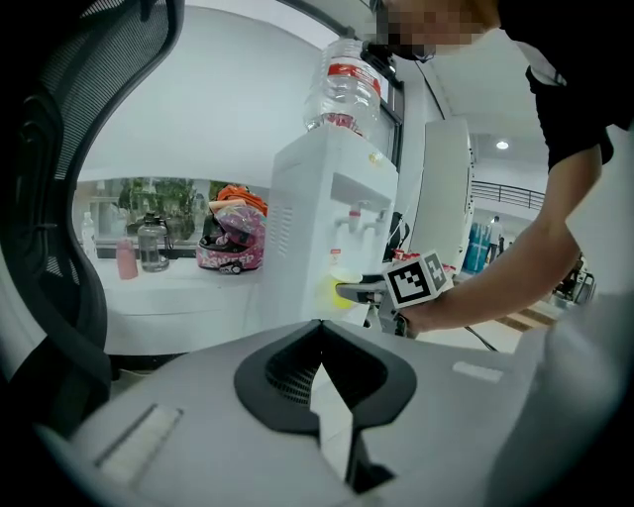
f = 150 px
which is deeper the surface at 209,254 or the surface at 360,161 The surface at 209,254.
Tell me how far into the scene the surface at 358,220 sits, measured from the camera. 12.0 in.
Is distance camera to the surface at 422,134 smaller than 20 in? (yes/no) No.
